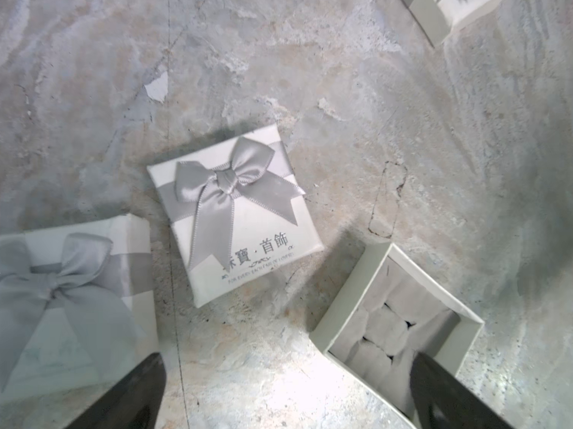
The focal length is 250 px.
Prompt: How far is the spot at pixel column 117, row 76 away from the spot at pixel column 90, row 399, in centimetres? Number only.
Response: 19

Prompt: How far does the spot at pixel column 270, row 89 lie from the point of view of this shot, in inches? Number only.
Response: 7

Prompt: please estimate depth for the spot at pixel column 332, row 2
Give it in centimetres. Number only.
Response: 21

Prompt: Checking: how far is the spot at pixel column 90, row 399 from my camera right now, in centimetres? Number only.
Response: 15

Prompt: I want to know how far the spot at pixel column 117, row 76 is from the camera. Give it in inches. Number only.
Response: 7

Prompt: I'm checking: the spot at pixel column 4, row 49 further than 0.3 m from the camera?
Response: No.

